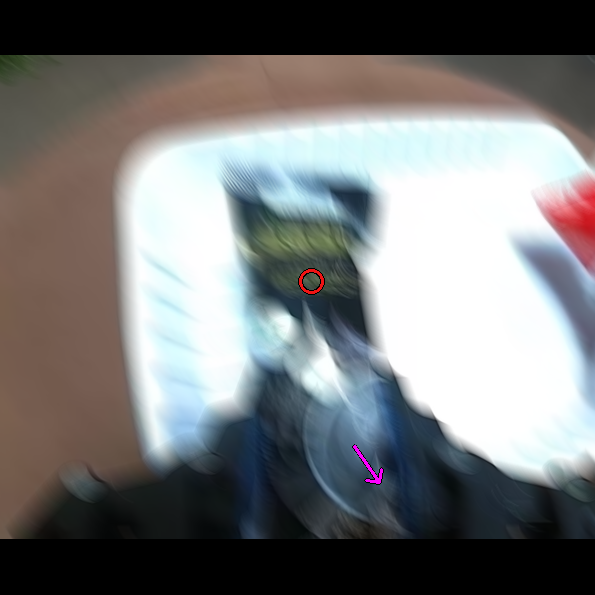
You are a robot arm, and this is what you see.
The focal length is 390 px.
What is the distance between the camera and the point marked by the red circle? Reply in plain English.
Looking through the camera, the point marked by the red circle is about 0.127 metres away.
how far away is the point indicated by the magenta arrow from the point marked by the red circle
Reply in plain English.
Between the point marked by the red circle and the point indicated by the magenta arrow, the distance is 0.066 metres.
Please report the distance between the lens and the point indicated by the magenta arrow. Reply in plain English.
Relative to the camera, the point indicated by the magenta arrow sits at a depth of 0.101 metres.
